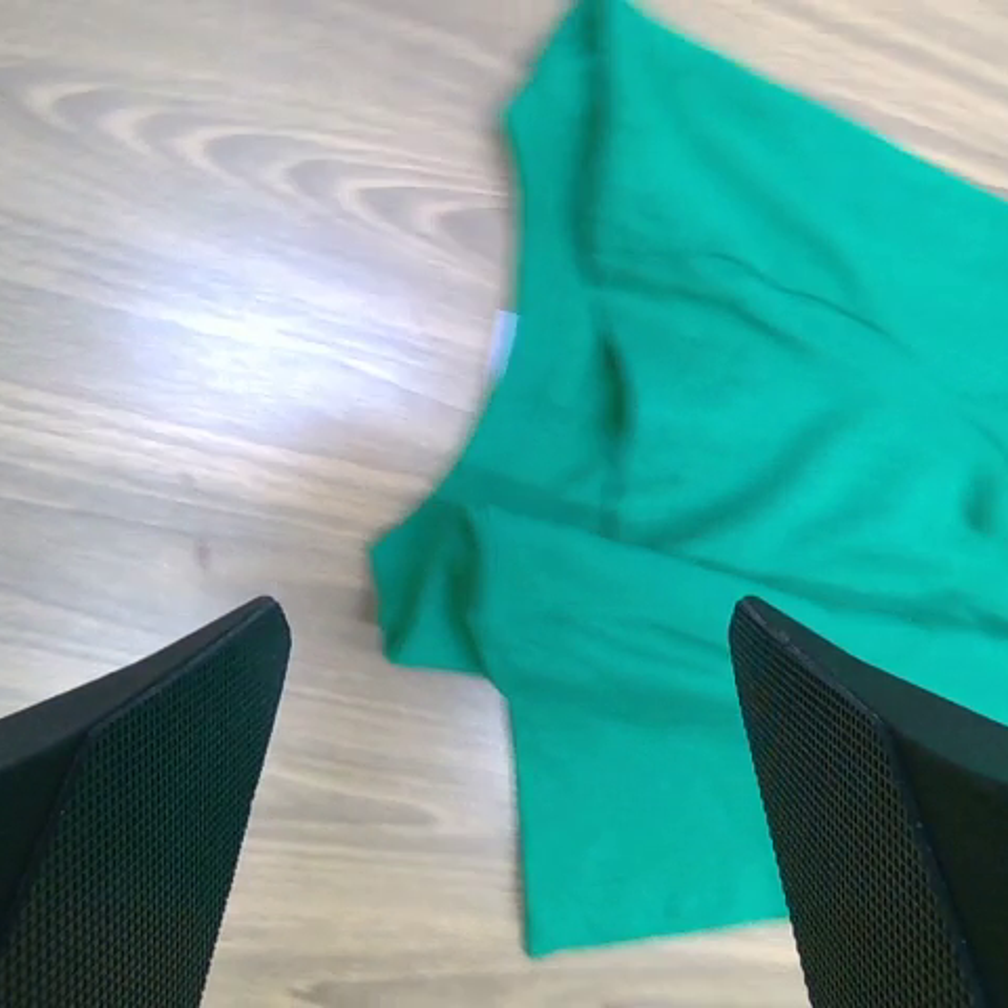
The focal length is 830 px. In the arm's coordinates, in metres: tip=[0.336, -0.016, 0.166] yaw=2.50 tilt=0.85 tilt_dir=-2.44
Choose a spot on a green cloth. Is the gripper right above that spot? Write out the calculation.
Green cloth: at (815, 379)
Where the gripper would land: (417, 545)
Offset right in the picture: about 0.155 m
Offset up in the picture: about 0.061 m
Picture right, in the arm's axes = (cos(yaw), sin(yaw)) = (cos(2.50), sin(2.50)) = (-0.801, 0.598)
Picture up, in the arm's axes = (-sin(yaw), cos(yaw)) = (-0.598, -0.801)
Move = offset right * picture right + offset up * picture up = 0.155 * (-0.801, 0.598) + 0.061 * (-0.598, -0.801) = (-0.161, 0.044) m
Target = tip + move = (0.336, -0.016) + (-0.161, 0.044) = (0.175, 0.028) m
Distance to move = sqrt((-0.161)^2 + 0.044^2) = 0.167 m
Lined up (within 0.02 m)? 0.167 >= 0.02, so no
